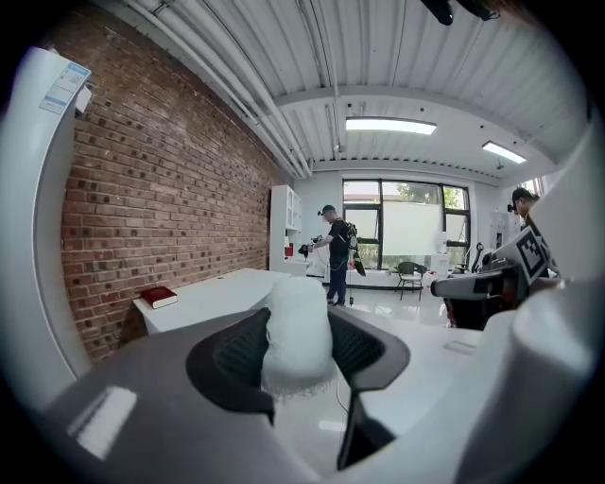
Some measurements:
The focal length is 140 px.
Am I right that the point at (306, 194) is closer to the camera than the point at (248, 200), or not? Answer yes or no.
no
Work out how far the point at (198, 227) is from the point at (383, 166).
362 cm
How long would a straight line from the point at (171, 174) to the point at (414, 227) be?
440 cm
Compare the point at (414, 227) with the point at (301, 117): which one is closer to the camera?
the point at (301, 117)
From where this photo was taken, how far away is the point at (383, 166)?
277 cm
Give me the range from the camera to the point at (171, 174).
74 cm
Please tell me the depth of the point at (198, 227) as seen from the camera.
102 cm
